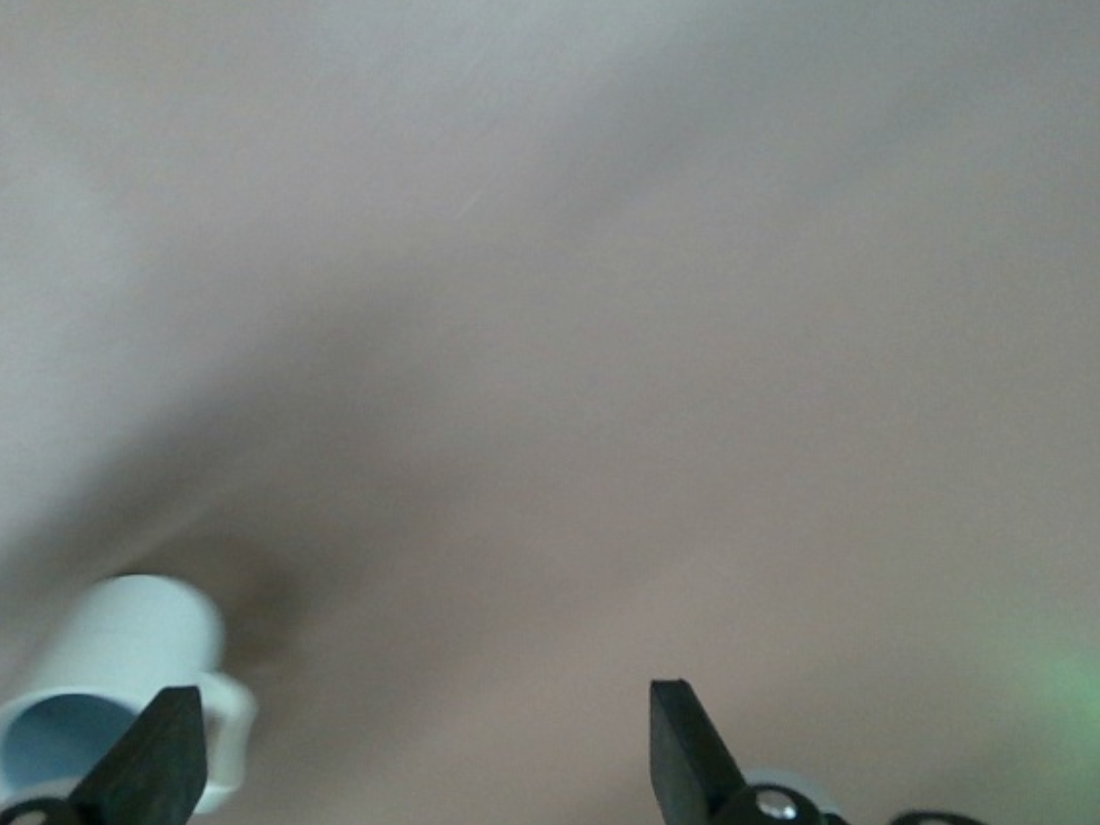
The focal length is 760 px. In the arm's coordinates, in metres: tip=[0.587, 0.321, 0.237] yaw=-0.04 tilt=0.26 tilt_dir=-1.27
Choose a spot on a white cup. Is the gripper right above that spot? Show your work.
White cup: pixel (143, 636)
Spot straight below the gripper: (411, 365)
Gap right in the image: about -0.131 m
Gap up in the image: about -0.106 m
Image right, in the arm's axes = (cos(yaw), sin(yaw)) = (cos(-0.04), sin(-0.04)) = (0.999, -0.040)
Image up, in the arm's axes = (-sin(yaw), cos(yaw)) = (0.040, 0.999)
Move = gap right * image right + gap up * image up = -0.131 * (0.999, -0.040) + (-0.106) * (0.040, 0.999) = (-0.135, -0.101) m
Target = tip + move = (0.587, 0.321) + (-0.135, -0.101) = (0.452, 0.220) m
Distance to move = sqrt((-0.135)^2 + (-0.101)^2) = 0.169 m
Lined up (within 0.02 m)? 0.169 >= 0.02, so no
